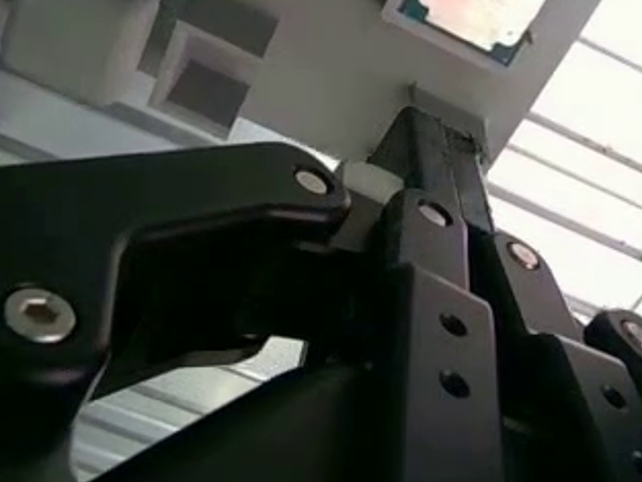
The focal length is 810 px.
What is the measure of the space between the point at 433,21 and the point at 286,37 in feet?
0.201

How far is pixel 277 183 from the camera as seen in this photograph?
108 millimetres

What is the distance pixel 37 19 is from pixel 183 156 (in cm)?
9.8

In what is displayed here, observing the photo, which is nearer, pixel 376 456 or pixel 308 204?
pixel 376 456

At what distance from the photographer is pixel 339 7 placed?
314 mm

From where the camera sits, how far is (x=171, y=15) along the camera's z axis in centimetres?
32.5

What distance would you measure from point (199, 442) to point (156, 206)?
0.099ft

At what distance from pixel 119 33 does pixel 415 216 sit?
0.099 meters

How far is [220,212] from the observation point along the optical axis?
0.321 ft

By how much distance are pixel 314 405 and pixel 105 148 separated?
307mm

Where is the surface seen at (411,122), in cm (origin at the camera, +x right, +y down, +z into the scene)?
(1.8, -2.4, 15.9)

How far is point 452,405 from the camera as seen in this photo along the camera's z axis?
8.0 centimetres

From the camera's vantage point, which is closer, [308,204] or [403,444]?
[403,444]

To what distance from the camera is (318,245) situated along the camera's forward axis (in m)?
0.109

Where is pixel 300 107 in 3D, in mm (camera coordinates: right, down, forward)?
(-8, -56, 341)

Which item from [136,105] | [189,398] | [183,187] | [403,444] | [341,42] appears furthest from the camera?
[189,398]

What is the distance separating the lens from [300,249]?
0.353 ft

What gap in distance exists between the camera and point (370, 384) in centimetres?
8.9

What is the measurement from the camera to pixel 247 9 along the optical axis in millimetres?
318

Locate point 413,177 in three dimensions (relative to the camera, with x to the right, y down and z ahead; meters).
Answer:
(0.016, -0.011, 0.140)

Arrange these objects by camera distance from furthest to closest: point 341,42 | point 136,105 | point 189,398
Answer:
point 189,398 > point 136,105 > point 341,42

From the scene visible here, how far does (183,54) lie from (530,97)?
140mm

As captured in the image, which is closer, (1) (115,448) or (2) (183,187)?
(2) (183,187)
